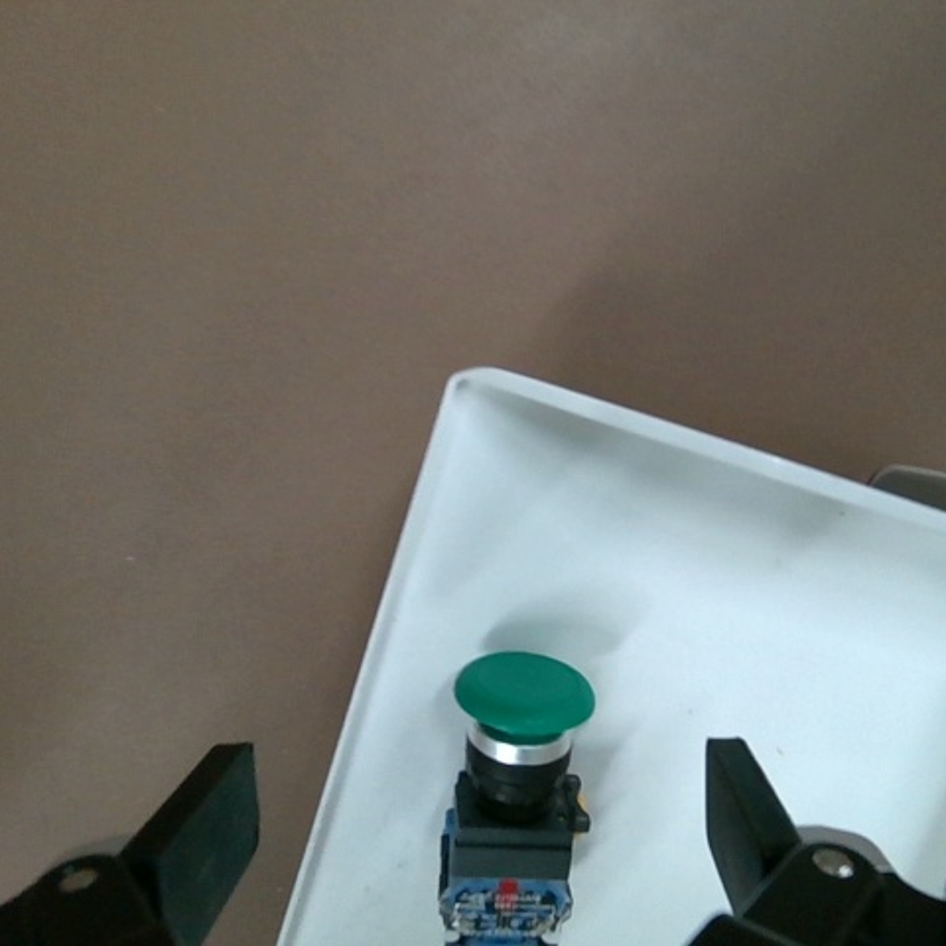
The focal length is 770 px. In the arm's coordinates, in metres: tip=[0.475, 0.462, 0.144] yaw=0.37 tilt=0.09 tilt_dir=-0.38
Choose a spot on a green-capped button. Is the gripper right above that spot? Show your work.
Green-capped button: at (523, 698)
Where the gripper would land: (478, 665)
Offset right in the image ≈ 0.011 m
Offset up in the image ≈ -0.007 m
Image right, in the arm's axes = (cos(yaw), sin(yaw)) = (cos(0.37), sin(0.37)) = (0.932, 0.362)
Image up, in the arm's axes = (-sin(yaw), cos(yaw)) = (-0.362, 0.932)
Move = offset right × image right + offset up × image up = 0.011 × (0.932, 0.362) + (-0.007) × (-0.362, 0.932) = (0.013, -0.003) m
New position = tip + move = (0.475, 0.462) + (0.013, -0.003) = (0.488, 0.459) m
Distance to move = √(0.013² + (-0.003)²) = 0.013 m
Lined up (within 0.02 m)? 0.013 < 0.02, so yes
